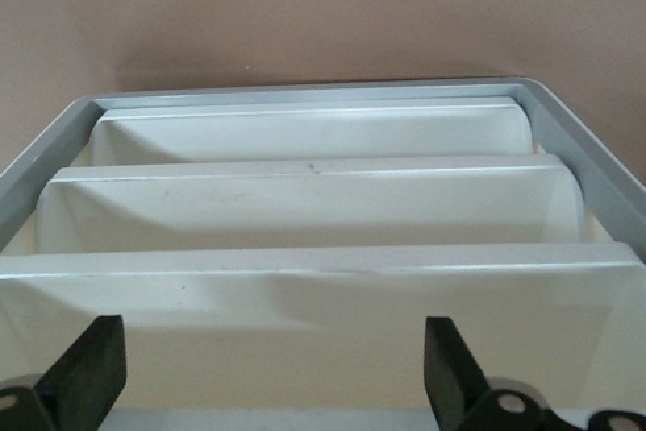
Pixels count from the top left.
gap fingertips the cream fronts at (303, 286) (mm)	28
